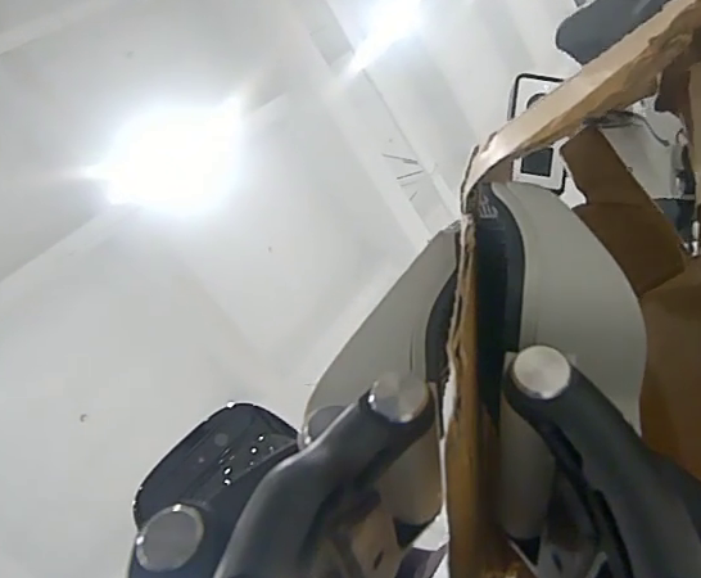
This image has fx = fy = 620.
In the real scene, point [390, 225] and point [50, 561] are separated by 2.9 m, point to point.
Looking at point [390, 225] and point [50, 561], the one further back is point [390, 225].
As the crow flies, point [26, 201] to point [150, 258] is 0.7 m.
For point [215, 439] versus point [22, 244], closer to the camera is point [215, 439].
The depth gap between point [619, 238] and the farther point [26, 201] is 3.5 m.
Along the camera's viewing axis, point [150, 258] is 3.9 m out.
